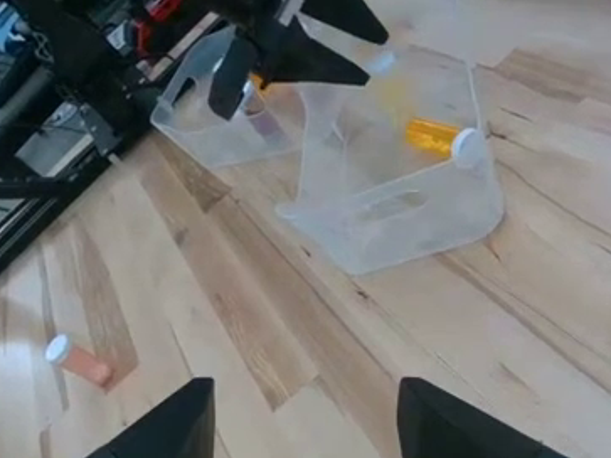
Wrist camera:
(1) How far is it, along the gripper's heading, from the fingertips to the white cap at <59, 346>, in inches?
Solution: 13.5 inches.
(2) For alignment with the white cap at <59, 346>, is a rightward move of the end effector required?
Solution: No.
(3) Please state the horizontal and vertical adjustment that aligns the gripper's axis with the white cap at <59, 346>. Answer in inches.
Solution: Left 7.2 inches, then down 6.0 inches.
